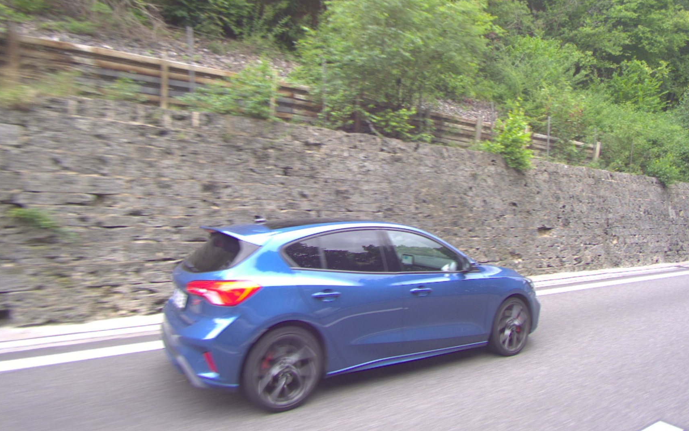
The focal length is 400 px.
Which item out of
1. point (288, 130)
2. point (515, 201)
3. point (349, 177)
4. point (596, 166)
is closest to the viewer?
point (288, 130)

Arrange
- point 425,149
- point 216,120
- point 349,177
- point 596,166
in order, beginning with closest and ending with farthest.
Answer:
point 216,120
point 349,177
point 425,149
point 596,166

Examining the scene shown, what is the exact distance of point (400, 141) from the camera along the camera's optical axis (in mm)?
8776

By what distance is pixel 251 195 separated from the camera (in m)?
6.78

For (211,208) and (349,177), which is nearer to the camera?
(211,208)

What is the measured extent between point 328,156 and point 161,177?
3.04m

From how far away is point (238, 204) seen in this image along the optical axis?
259 inches

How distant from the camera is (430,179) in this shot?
8.97 metres

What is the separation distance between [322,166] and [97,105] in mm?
3717

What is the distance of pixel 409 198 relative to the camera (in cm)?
855

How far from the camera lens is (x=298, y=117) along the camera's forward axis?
796 cm

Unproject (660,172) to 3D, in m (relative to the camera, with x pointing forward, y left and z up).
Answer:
(15.33, -12.08, 1.58)

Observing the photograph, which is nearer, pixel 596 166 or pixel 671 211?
pixel 596 166

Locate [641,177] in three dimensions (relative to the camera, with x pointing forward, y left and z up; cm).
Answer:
(1484, -1099, 133)

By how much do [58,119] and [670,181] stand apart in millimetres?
20121

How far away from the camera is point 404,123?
9.22 metres

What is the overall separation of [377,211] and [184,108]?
408 cm

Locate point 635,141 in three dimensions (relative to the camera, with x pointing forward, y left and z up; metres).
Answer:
(15.81, -11.45, 2.79)

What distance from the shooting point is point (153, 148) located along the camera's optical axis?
20.1ft

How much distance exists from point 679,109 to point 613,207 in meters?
13.2

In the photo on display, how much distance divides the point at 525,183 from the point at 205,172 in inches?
333

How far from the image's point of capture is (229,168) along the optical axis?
6.63m

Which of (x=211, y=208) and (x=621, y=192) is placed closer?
(x=211, y=208)
